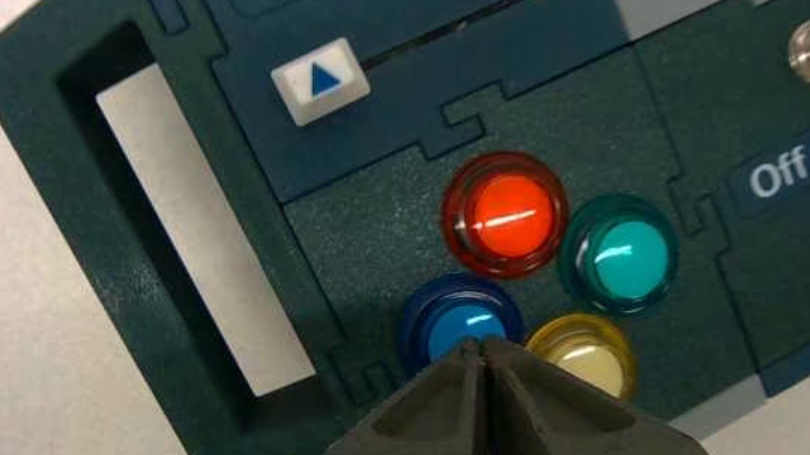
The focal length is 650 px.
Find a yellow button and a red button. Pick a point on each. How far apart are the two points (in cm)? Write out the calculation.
Yellow button: pixel (582, 350), depth ≈ 16.8 cm
Red button: pixel (499, 210), depth ≈ 15.9 cm
Gap in the image plane ≈ 4.2 cm
Depth gap = 16.8 - 15.9 = 0.9 cm
Total distance = √(gap in the image plane² + depth gap²) = √(4.2² + 0.9²) = 4.3 cm
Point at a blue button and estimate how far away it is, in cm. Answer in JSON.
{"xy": [460, 322], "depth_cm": 16.0}
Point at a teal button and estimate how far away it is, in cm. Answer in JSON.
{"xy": [622, 257], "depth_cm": 16.6}
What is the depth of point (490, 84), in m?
0.16
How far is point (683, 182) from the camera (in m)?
0.18
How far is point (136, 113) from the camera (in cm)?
22.2
